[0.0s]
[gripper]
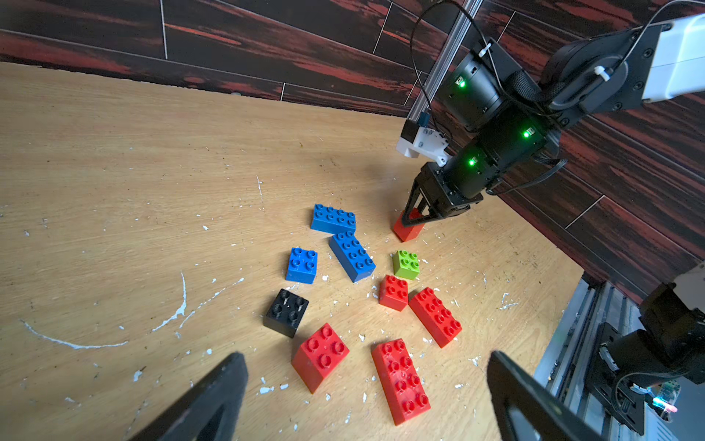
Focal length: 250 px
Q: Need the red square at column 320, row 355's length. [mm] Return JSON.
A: {"answer_mm": 47}
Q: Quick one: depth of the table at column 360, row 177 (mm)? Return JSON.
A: {"answer_mm": 494}
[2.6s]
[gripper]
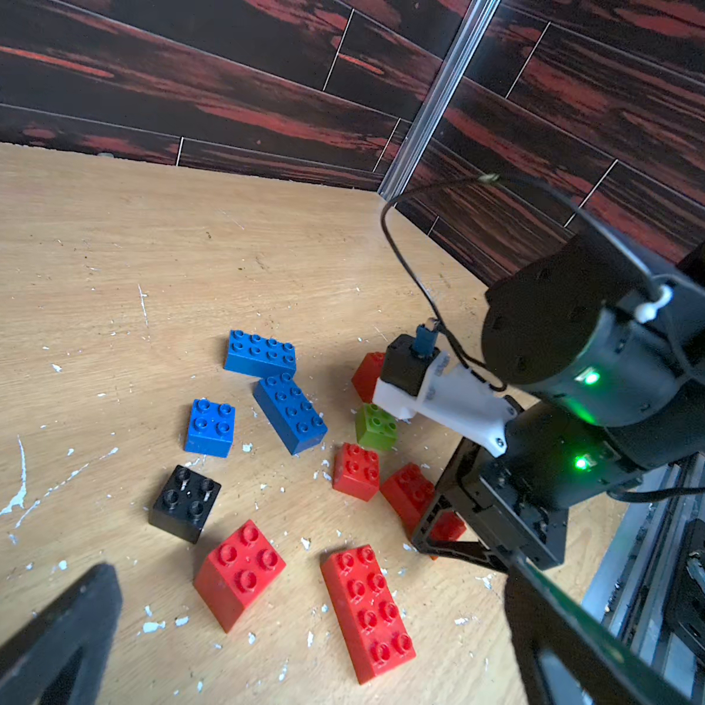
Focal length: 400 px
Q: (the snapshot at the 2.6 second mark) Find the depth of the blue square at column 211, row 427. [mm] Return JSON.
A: {"answer_mm": 279}
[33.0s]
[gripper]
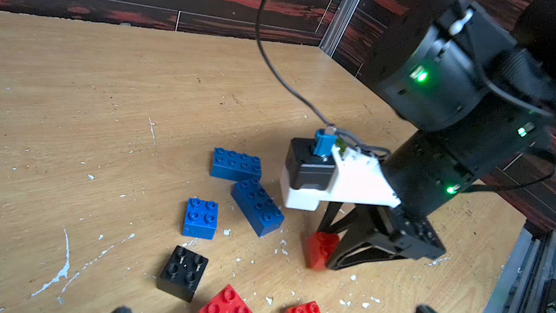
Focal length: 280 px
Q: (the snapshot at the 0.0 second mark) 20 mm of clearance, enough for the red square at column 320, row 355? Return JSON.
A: {"answer": false}
